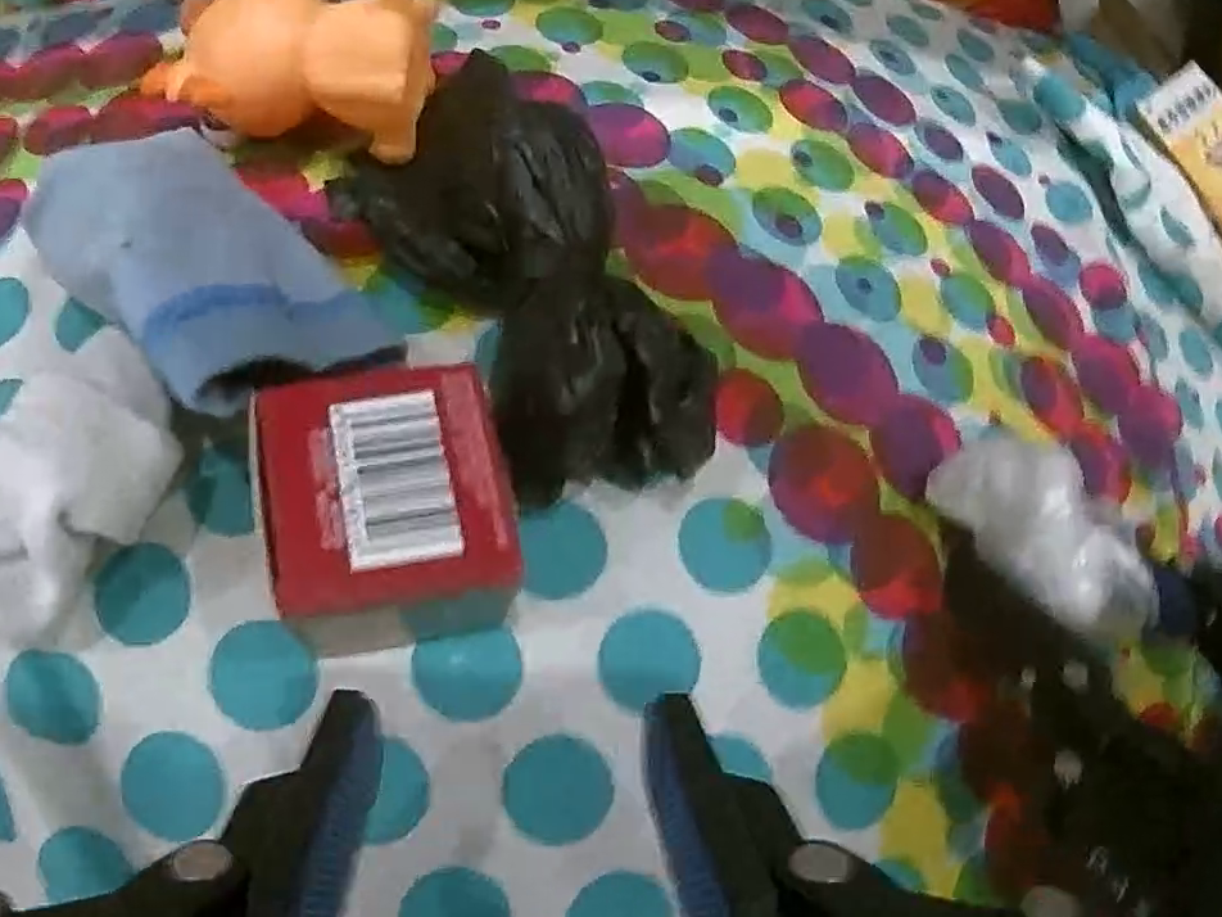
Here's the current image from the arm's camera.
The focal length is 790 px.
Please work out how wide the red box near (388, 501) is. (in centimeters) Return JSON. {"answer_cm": 4.5}
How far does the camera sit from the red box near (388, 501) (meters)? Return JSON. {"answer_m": 0.136}
